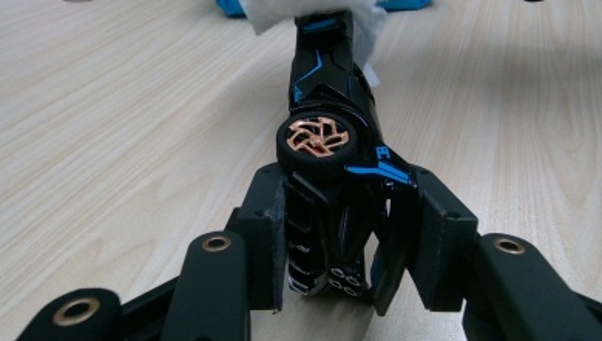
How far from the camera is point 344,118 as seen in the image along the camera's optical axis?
9.5 centimetres

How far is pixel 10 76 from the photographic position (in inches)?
9.56

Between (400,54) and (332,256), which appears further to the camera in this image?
(400,54)

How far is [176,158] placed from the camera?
180 mm

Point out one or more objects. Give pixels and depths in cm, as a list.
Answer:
- black toy car (332,173): 8.4 cm
- wipe (309,0): 14.3 cm

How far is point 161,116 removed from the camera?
8.10 inches

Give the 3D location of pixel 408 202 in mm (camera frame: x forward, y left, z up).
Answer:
(80, -26, -8)

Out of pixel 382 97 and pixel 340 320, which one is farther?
pixel 382 97

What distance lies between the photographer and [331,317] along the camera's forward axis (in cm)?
12.1

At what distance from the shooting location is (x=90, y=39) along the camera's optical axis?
0.282 m

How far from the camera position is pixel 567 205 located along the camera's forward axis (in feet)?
0.494

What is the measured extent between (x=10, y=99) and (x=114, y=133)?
9.1 cm

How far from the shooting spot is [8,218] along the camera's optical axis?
0.511ft

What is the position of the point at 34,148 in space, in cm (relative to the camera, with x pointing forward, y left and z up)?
(18.8, 14.8, 1.2)

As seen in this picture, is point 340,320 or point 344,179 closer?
point 344,179

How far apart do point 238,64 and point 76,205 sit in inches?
5.60

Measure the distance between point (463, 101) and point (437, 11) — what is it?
0.144 metres

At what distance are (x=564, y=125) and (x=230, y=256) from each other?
215 mm
